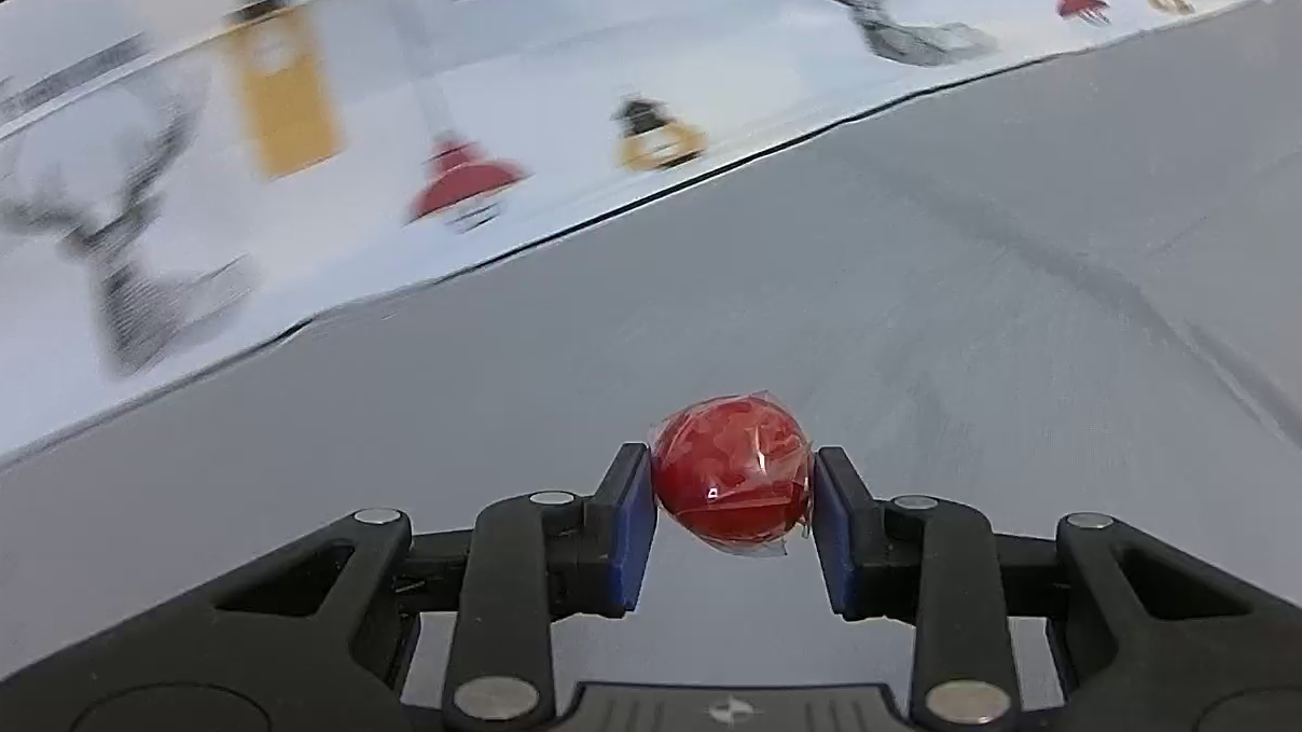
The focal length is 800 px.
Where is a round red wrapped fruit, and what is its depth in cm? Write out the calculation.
Pixel: (728, 485)
Edges: (730, 395), (735, 551)
Apparent size = √((735 − 730)² + (551 − 395)²) = 156 px
Actual size ≈ 2.8 cm
Distance = focal length × actual size ÷ apparent size = 800 × 2.8 ÷ 156 = 14.4 cm
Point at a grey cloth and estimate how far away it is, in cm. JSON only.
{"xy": [978, 307], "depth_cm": 44.3}
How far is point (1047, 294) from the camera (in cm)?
45.0
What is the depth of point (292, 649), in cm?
6.0
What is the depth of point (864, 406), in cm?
39.7
